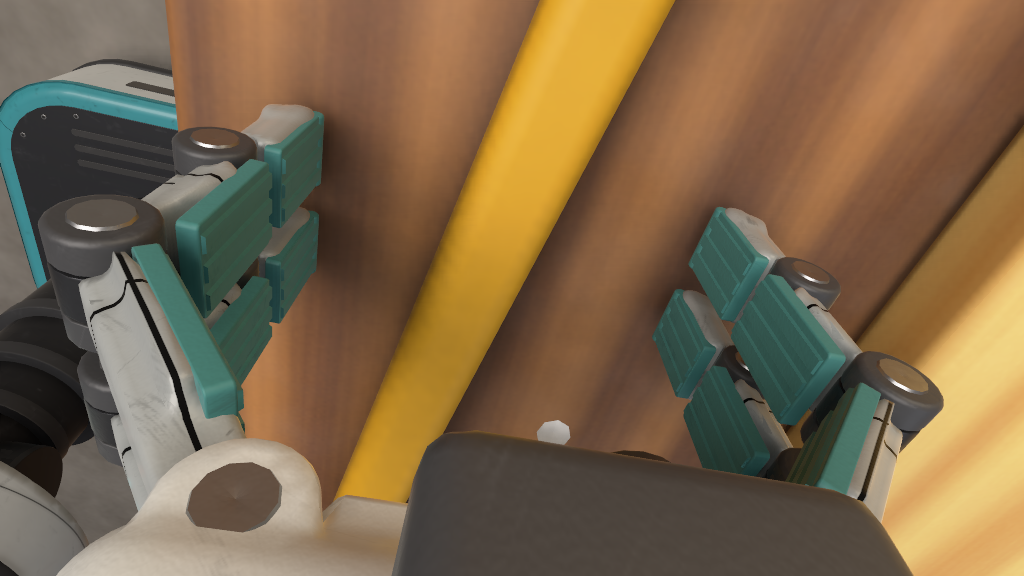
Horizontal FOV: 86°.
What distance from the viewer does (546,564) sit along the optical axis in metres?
0.028

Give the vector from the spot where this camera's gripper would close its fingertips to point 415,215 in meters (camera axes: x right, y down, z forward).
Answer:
(-0.027, -0.011, 0.009)

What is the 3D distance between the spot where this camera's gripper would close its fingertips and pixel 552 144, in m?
0.035

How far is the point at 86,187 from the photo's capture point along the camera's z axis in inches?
30.61

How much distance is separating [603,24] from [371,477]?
0.530 ft

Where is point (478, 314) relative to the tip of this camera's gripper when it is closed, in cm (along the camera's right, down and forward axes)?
(-0.8, 1.8, 0.4)

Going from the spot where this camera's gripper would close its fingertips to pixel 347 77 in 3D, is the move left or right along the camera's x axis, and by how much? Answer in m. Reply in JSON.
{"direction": "left", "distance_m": 0.040}

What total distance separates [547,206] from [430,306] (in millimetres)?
45

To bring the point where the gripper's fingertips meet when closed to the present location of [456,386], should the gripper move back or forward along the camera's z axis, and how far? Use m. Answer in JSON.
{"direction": "forward", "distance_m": 0.020}

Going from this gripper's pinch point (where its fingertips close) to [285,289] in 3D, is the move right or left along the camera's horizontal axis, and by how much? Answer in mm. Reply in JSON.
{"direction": "left", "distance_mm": 55}

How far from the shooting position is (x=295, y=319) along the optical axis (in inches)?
7.06

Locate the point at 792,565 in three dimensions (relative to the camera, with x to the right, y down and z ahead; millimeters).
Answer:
(16, 16, 31)

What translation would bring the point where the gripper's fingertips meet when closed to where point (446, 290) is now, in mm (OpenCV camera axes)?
(-17, 11, 0)

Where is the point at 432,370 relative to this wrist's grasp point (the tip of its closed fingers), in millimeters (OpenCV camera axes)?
(-23, 35, 15)

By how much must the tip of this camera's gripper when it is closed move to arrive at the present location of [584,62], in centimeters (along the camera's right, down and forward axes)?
(1.6, -3.8, -3.4)

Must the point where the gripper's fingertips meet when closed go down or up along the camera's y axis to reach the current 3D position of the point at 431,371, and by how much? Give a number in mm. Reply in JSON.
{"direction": "down", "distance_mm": 35}

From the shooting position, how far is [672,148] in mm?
147

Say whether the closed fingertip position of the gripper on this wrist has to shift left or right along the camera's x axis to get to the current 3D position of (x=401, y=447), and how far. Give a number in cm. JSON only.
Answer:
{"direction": "left", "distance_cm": 3.6}

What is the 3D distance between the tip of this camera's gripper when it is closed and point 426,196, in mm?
29

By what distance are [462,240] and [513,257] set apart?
0.014m
